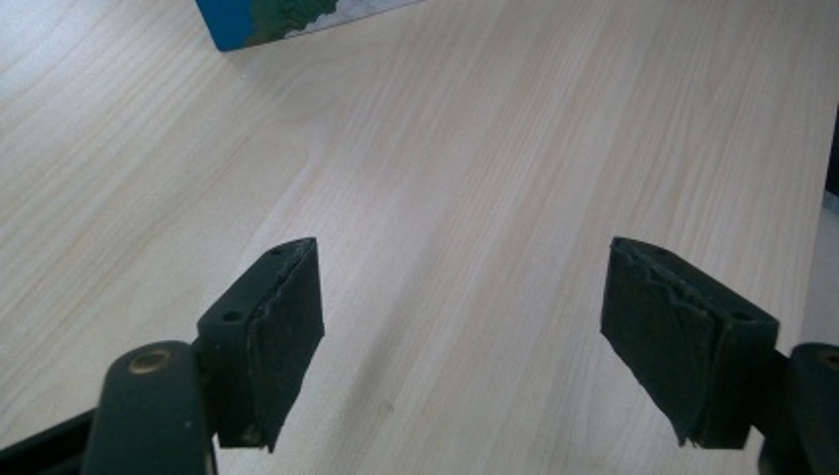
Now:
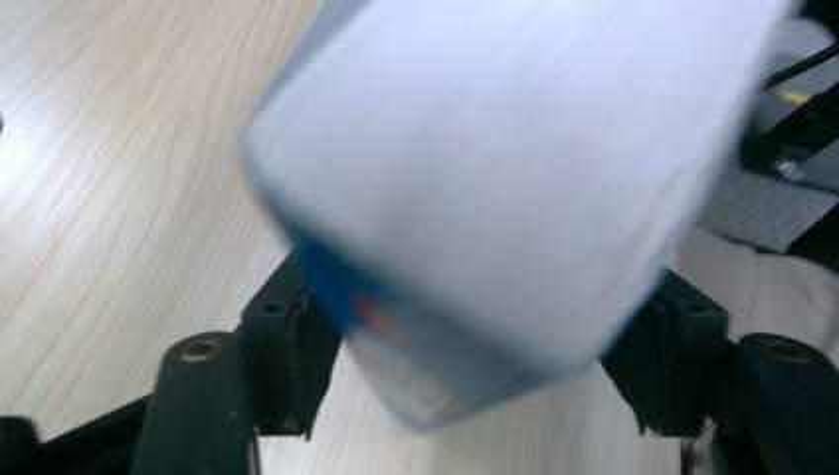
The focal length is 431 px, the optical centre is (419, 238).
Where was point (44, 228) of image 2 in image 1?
out of view
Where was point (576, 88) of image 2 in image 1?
out of view
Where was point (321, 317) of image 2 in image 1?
on the gripper
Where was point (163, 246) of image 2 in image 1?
[142, 18]
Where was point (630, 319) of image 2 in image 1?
on the gripper
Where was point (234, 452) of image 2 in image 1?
on the gripper
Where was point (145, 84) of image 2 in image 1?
out of view
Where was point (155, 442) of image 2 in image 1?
on the gripper
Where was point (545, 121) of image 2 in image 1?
out of view
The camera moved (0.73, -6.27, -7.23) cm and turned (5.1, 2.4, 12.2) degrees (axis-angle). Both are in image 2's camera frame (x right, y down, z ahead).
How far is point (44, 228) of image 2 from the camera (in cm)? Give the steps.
Same point in image 1: out of view, so can't triangulate
Estimated depth ≈ 28.1 cm
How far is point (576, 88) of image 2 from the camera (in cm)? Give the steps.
Same point in image 1: out of view, so can't triangulate
Estimated depth ≈ 7.0 cm
